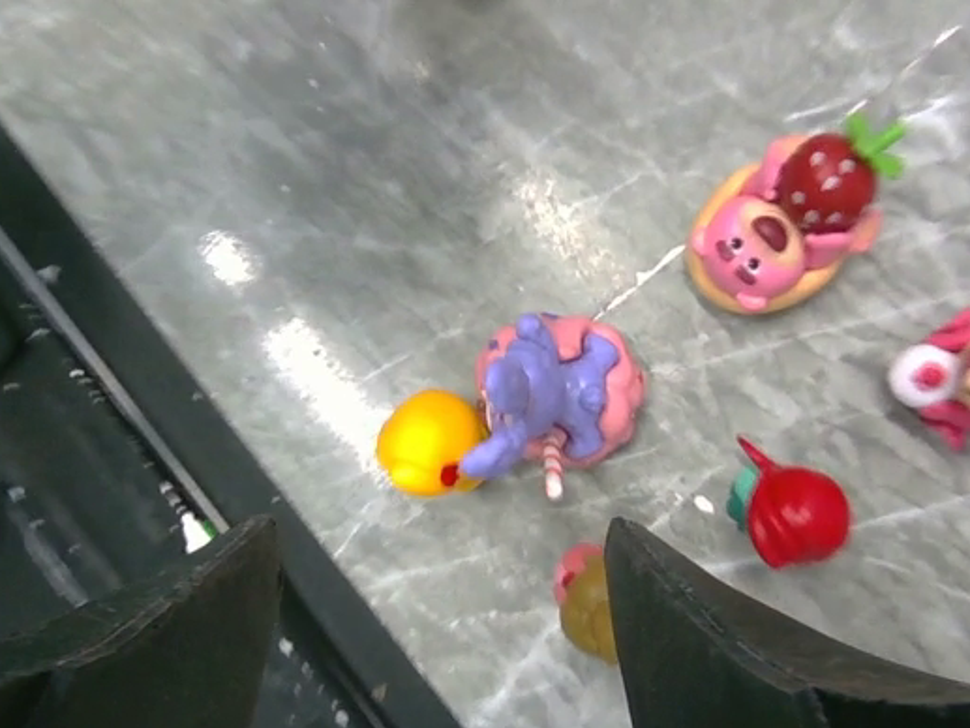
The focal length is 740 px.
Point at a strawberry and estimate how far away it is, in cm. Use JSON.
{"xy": [824, 188], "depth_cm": 23.1}
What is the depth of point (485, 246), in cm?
29.8
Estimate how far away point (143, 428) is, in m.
0.32
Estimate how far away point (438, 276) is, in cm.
30.1
